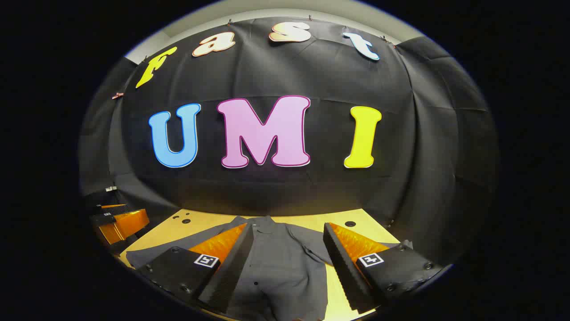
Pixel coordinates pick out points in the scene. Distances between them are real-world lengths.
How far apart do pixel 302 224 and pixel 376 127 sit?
62.8cm

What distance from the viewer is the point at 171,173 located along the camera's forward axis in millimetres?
526

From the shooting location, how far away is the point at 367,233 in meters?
0.48

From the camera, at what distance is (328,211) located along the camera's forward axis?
71.0cm

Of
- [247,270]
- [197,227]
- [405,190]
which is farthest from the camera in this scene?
[405,190]

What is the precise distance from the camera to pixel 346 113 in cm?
51.8

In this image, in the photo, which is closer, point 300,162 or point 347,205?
point 300,162

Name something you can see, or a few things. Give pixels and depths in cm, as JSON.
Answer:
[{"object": "garment", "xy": [280, 263], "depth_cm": 35.0}]

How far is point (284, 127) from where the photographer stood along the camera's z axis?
1.677 feet

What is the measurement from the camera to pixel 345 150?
56.6 centimetres

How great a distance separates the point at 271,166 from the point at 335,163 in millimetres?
266

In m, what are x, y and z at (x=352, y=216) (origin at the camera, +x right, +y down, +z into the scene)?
(0.354, 0.315, 0.650)

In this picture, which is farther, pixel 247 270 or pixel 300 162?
pixel 300 162

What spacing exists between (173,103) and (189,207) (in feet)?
2.00

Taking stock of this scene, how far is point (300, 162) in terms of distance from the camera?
56.1 cm

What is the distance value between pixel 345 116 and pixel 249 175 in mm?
489

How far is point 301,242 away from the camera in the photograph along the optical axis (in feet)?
1.54

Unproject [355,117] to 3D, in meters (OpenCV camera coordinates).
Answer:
(0.294, -0.227, 0.522)
